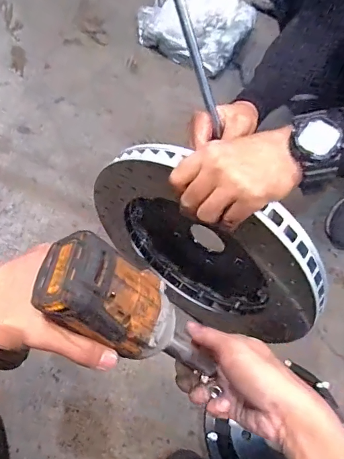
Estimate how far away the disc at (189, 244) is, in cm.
56.4
